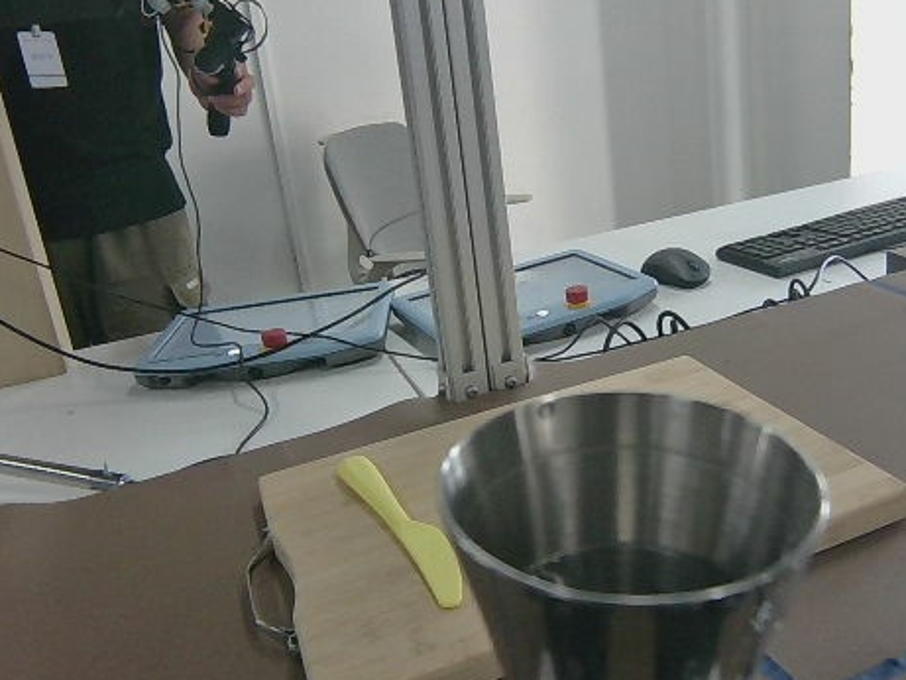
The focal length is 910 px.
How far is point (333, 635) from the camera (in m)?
0.44
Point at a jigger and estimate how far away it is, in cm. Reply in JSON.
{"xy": [641, 616], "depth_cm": 16.7}
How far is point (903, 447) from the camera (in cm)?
58.0
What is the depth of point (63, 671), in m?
0.46
